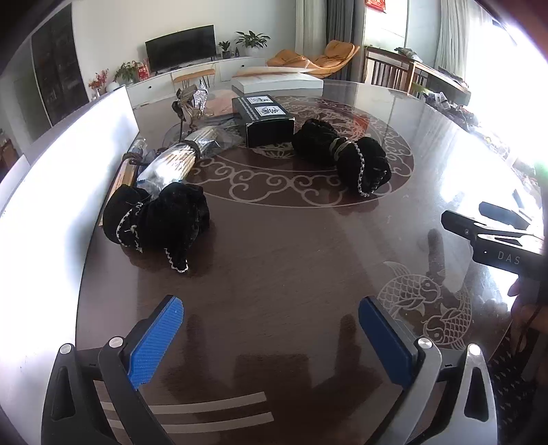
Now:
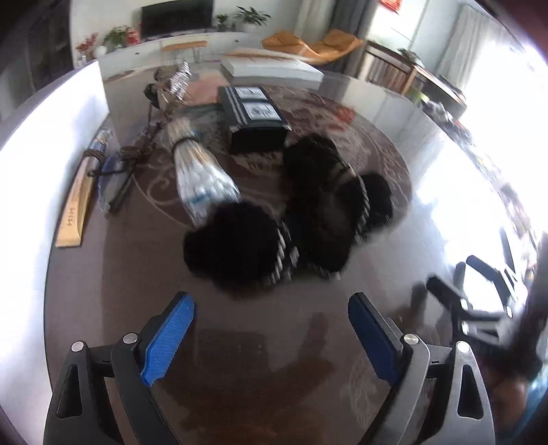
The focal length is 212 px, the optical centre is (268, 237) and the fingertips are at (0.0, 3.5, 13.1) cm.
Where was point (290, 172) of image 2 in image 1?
[299, 152]
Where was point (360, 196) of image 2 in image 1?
[355, 157]
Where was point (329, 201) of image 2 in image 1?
[333, 168]
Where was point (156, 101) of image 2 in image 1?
[182, 114]
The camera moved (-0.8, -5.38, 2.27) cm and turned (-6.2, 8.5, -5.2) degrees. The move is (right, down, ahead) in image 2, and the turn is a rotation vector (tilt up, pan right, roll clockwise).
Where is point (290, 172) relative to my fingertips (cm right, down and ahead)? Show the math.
Match in image 1: (299, 152)
Lens distortion: too large to triangulate
Depth by eye ≈ 18.5 cm
Right of the camera ≈ 2.0 cm
Down from the camera ≈ -5.9 cm
From the fingertips = (right, down, depth) - fingertips = (2.0, -5.9, 18.5) - (0.0, 3.5, 13.1) = (2.0, -9.4, 5.4) cm
If I closed now, would that point be between the fingertips? no
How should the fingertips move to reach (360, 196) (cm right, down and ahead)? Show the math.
Match in image 1: (355, 157)
Lens distortion: too large to triangulate
Depth by eye ≈ 14.5 cm
Right of the camera ≈ 6.8 cm
Down from the camera ≈ -3.1 cm
From the fingertips = (right, down, depth) - fingertips = (6.8, -3.1, 14.5) - (0.0, 3.5, 13.1) = (6.8, -6.6, 1.4) cm
If I closed now, would that point be between the fingertips? no
